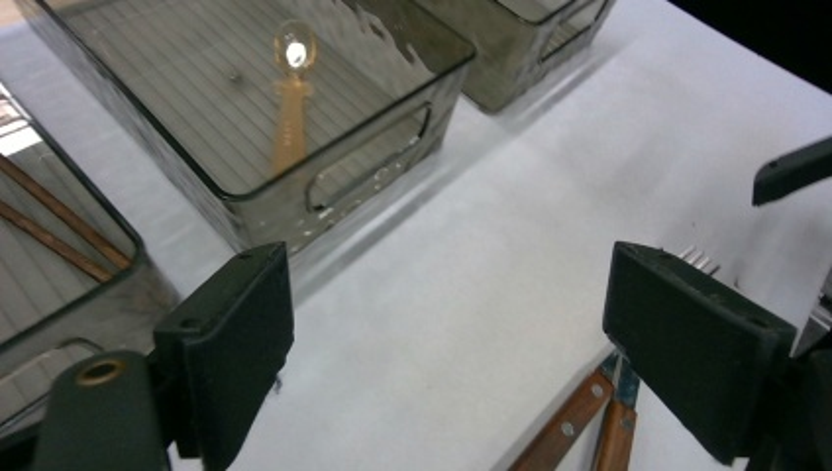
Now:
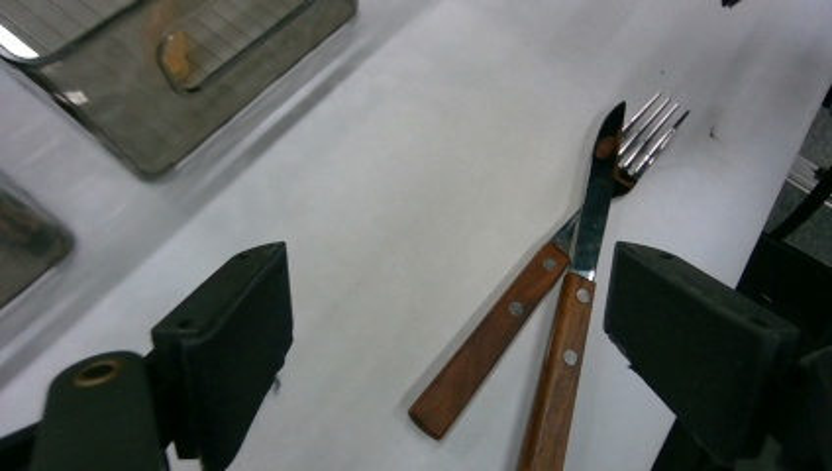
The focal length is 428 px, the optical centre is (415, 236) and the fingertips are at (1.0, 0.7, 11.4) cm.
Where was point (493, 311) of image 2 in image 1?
[547, 428]
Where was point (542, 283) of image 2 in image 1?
[590, 407]
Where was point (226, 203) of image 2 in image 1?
[322, 300]
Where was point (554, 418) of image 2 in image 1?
out of view
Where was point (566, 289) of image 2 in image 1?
[610, 416]
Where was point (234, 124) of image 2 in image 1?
[334, 230]
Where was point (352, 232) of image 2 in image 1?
[427, 340]
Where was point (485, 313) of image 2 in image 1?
[539, 429]
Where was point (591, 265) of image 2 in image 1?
[632, 398]
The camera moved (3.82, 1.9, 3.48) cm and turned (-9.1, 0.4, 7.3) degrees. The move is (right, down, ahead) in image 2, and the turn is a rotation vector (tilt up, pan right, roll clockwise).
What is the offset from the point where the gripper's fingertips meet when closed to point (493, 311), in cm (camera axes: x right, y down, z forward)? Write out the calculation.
In image 1: (547, 428)
Lens distortion: small
Corrected for the turn = (547, 428) rotated by (9.1, -0.4, -7.3) degrees = (555, 334)
Shift in x = 555 − 493 = 62 px
Pixels from centre = 555 − 415 = 140 px
Depth = (focal length × move right − pixels from centre × move ahead) / shift = (428 × 3.82 − 140 × 3.48) / 62 = (1634.96 − 487.2) / 62 = 1147.76 / 62 = 18.5 cm
Right of the camera = (x − centre x) × depth / focal length = (493 − 415) × 18.5 / 428 = 3.4 cm
Down from the camera = (y − centre y) × depth / focal length = (311 − 236) × 18.5 / 428 = 3.2 cm
Offset = (right, down, depth) − fingertips = (3.4, 3.2, 18.5) − (1.0, 0.7, 11.4) = (2.4, 2.5, 7.1) cm
If I closed now, would that point be between the fingertips? no
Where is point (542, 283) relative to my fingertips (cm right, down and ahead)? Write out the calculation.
In image 1: (590, 407)
Lens distortion: small
Corrected for the turn = (590, 407) rotated by (9.1, -0.4, -7.3) degrees = (594, 310)
Shift in x = 594 − 542 = 52 px
Pixels from centre = 594 − 415 = 179 px
Depth = (focal length × move right − pixels from centre × move ahead) / shift = (428 × 3.82 − 179 × 3.48) / 52 = (1634.96 − 622.92) / 52 = 1012.04 / 52 = 19.5 cm
Right of the camera = (x − centre x) × depth / focal length = (542 − 415) × 19.5 / 428 = 5.8 cm
Down from the camera = (y − centre y) × depth / focal length = (283 − 236) × 19.5 / 428 = 2.1 cm
Offset = (right, down, depth) − fingertips = (5.8, 2.1, 19.5) − (1.0, 0.7, 11.4) = (4.8, 1.4, 8.1) cm
If I closed now, would that point be between the fingertips? no
